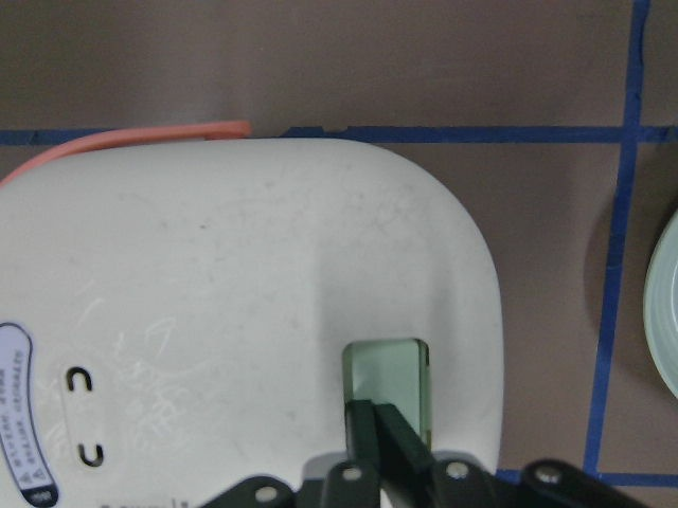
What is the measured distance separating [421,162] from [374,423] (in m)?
0.207

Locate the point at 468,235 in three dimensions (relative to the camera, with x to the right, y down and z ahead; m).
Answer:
(0.039, -0.006, 0.150)

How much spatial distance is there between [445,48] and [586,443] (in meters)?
0.285

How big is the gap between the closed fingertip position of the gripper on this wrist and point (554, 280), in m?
0.212

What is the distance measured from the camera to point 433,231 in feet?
0.475

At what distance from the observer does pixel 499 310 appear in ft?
0.509

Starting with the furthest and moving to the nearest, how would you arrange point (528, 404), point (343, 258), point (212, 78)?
1. point (528, 404)
2. point (212, 78)
3. point (343, 258)

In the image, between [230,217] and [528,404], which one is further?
[528,404]

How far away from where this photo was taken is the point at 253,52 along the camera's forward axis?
30.8 centimetres

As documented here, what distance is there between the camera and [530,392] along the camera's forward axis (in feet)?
1.116

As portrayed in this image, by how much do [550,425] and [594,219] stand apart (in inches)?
5.76

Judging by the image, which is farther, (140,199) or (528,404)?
(528,404)

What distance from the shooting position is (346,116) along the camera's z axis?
312 millimetres

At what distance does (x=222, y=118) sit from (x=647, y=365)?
12.87 inches

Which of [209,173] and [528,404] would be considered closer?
[209,173]

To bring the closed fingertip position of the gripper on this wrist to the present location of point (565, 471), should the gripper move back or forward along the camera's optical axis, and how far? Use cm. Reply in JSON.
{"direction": "back", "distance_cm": 5.2}

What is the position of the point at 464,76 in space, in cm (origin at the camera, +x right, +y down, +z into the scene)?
(7.6, -10.9, 30.3)

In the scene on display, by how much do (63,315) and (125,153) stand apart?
53 millimetres

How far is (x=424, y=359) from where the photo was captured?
14.8 centimetres

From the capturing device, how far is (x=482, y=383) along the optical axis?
5.96 inches

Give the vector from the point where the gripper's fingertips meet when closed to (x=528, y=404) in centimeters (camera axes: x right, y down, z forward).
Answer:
(11.8, 4.7, 18.2)

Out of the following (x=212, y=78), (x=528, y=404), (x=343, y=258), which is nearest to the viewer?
(x=343, y=258)

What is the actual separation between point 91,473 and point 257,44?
25.2 cm

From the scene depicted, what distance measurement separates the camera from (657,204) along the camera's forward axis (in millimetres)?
311

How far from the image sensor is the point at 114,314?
5.81 inches

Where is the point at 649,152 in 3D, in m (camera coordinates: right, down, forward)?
(0.192, -0.063, 0.306)

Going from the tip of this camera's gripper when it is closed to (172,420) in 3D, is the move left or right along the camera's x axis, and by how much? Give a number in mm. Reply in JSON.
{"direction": "left", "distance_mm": 64}
